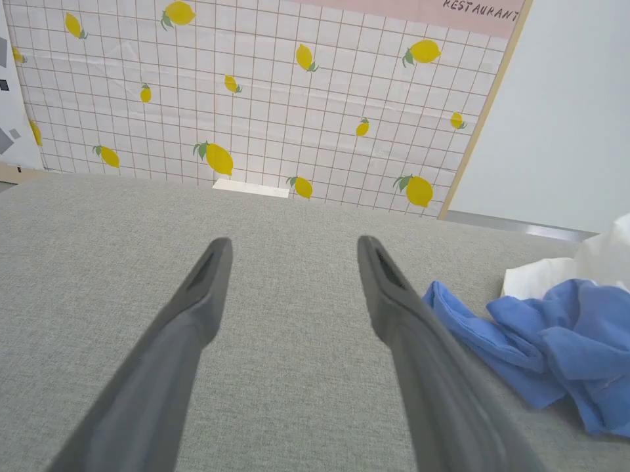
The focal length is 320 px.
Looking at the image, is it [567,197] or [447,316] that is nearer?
[447,316]

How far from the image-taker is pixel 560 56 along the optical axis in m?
0.91

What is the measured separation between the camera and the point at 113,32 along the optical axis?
28.11 inches

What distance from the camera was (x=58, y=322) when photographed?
0.21m

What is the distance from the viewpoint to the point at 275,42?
0.74 m

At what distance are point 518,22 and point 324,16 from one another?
1.415 feet

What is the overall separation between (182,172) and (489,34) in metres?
0.85

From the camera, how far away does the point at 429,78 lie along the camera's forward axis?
0.79m

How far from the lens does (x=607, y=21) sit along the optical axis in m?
0.86

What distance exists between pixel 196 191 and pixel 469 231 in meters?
0.36

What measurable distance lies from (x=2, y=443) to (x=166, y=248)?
17.7 centimetres

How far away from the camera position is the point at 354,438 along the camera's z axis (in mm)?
188

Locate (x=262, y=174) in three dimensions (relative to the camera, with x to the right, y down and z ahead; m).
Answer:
(-0.156, -0.182, 0.922)

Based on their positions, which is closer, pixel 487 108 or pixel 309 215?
pixel 309 215

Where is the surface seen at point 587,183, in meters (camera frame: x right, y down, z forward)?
(0.892, -0.173, 1.116)

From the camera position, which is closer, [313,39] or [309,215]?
[309,215]

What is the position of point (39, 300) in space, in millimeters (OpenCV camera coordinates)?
(-207, 49, 219)

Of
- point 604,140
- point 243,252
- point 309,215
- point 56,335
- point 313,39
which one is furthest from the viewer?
point 604,140

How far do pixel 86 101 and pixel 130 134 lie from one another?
13.9 cm

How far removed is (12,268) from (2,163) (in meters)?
1.01

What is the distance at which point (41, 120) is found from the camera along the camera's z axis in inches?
32.53

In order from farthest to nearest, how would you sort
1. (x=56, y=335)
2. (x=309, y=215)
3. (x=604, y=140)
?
1. (x=604, y=140)
2. (x=309, y=215)
3. (x=56, y=335)

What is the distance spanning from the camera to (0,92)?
774 mm
